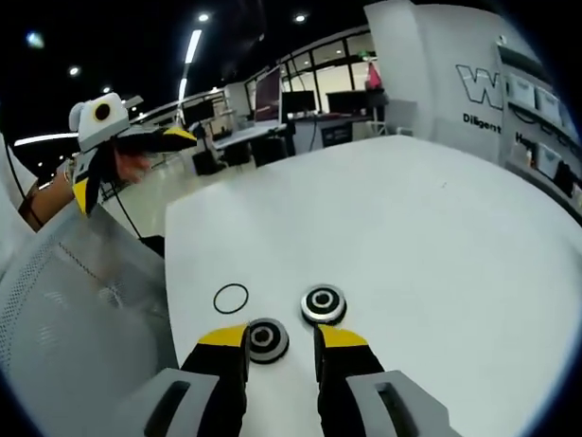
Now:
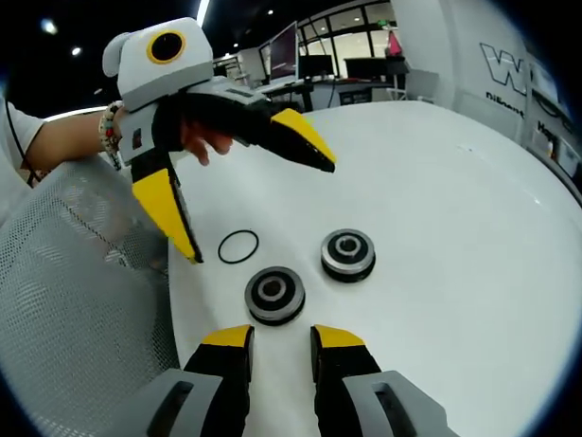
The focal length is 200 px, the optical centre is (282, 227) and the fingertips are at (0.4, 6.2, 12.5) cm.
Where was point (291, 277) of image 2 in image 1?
[276, 326]
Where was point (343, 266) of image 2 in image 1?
[319, 316]
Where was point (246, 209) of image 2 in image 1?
[235, 261]
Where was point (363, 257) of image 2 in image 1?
[335, 307]
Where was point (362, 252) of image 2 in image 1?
[335, 304]
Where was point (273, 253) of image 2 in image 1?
[261, 304]
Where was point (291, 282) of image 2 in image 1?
[277, 331]
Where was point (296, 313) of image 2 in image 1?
[283, 353]
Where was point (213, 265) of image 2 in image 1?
[210, 315]
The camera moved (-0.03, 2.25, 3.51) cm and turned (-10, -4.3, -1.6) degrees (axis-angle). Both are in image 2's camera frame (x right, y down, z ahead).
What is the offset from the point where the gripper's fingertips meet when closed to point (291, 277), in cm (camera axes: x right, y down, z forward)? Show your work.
Same point in image 1: (276, 326)
Lens distortion: small
Corrected for the turn = (276, 326) rotated by (10, 4.3, 1.6) degrees = (289, 286)
Parallax in y = 286 - 277 = 9 px, too small to triangulate
Estimated depth ≈ 13.8 cm
Right of the camera = (x - centre x) × depth / focal length = (291 - 282) × 13.8 / 200 = 0.6 cm
Down from the camera = (y - centre y) × depth / focal length = (277 - 227) × 13.8 / 200 = 3.5 cm
From the fingertips = (right, down, depth) - fingertips = (0.6, 3.5, 13.8) - (0.4, 6.2, 12.5) = (0.2, -2.7, 1.3) cm
Would the fingertips close on that exact spot? no
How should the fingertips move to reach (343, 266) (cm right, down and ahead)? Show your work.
Same point in image 1: (319, 316)
Lens distortion: small
Corrected for the turn = (319, 316) rotated by (10, 4.3, 1.6) degrees = (330, 279)
Parallax in x = 330 - 343 = -13 px
Pixels from centre = 330 - 282 = 48 px
Depth = (focal length × move right - pixels from centre × move ahead) / parallax = (200 × (-0.03) - 48 × 3.51) / (-13) = (-6 - 168.48) / (-13) = -174.48 / (-13) = 13.4 cm
Right of the camera ≈ 4.3 cm
Down from the camera ≈ 2.7 cm
From the fingertips = (right, down, depth) - fingertips = (4.3, 2.7, 13.4) - (0.4, 6.2, 12.5) = (3.9, -3.5, 0.9) cm
Would the fingertips close on that exact spot? no
